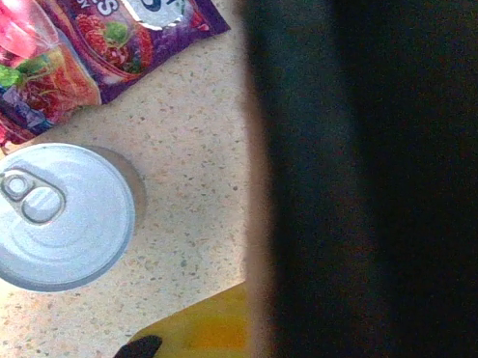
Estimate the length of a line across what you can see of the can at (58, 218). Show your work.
Physical size ~ 7.4 cm
Endpoints: (58, 144), (58, 290)
Apparent size = 290 - 144 = 146 px
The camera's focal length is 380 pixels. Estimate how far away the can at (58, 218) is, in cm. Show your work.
Distance from the camera = focal length * physical size / apparent size = 380 * 7.4 / 146 = 19.3 cm
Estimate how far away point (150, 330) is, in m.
0.07
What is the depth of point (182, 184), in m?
0.26
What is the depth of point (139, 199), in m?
0.24
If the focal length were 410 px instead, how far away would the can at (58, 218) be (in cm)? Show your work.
Distance from the camera = focal length * physical size / apparent size = 410 * 7.4 / 146 = 20.8 cm
